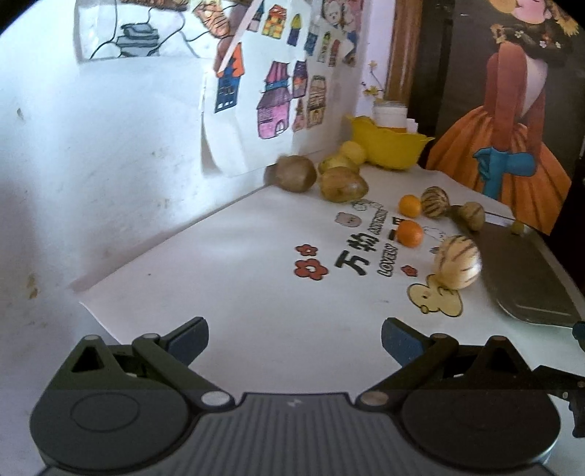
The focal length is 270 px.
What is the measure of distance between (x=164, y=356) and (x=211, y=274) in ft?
0.48

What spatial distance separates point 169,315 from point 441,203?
0.38 metres

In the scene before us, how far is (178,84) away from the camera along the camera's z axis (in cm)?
18.9

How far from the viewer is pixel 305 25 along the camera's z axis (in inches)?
11.38

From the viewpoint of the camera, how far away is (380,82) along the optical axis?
609 mm

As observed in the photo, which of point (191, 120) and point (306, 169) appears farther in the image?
point (306, 169)

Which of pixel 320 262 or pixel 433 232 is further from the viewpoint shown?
pixel 433 232

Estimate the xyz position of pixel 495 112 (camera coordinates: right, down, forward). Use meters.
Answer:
(0.675, -0.477, 0.634)

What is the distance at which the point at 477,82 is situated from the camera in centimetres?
61.5

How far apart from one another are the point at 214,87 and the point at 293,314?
22.9 cm

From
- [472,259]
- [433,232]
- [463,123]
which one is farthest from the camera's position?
[463,123]

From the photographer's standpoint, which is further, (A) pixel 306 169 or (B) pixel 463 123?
(B) pixel 463 123

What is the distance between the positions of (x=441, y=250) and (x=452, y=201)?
327 mm

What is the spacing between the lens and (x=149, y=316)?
171 millimetres

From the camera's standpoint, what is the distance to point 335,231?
0.31 metres

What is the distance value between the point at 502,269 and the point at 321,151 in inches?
15.94

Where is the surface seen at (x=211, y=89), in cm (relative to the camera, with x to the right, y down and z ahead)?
(-8.4, -16.4, 22.6)

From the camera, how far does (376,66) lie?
1.916 feet

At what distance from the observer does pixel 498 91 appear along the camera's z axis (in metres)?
0.59

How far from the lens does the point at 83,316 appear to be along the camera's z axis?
18.0 cm

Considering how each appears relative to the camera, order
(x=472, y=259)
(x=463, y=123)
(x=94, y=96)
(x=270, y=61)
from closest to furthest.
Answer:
(x=94, y=96), (x=472, y=259), (x=270, y=61), (x=463, y=123)

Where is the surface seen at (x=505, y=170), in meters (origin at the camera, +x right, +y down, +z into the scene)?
(0.739, -0.295, 0.707)

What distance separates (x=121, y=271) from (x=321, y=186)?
27.1 centimetres
